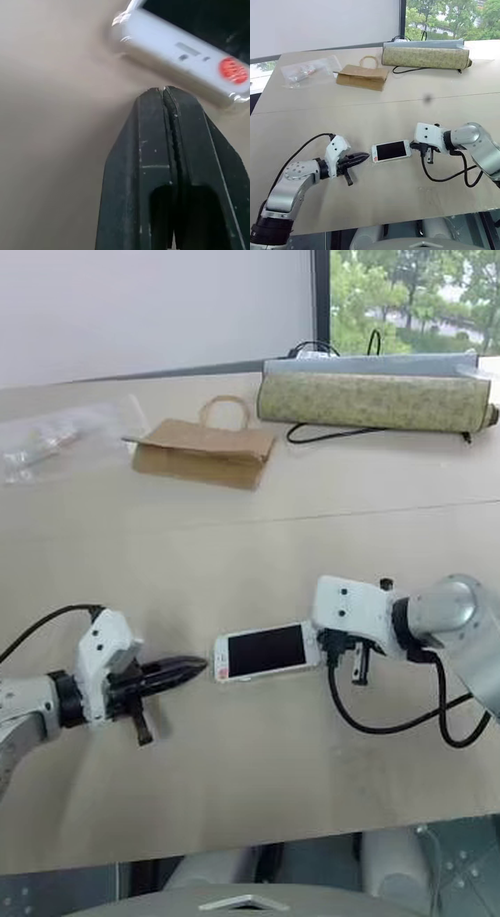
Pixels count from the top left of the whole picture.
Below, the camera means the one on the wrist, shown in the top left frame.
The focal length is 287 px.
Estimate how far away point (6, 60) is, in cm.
10.1
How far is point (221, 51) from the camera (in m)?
0.113
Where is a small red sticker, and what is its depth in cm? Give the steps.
Pixel: (233, 69)
Endpoints: (219, 63), (248, 78)
Size in the image = √((248 - 219)² + (78 - 63)²) = 33 px
True size ≈ 1.2 cm
Depth = focal length × true size / size in the image = 287 × 1.2 / 33 = 10.4 cm
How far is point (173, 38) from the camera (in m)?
0.111
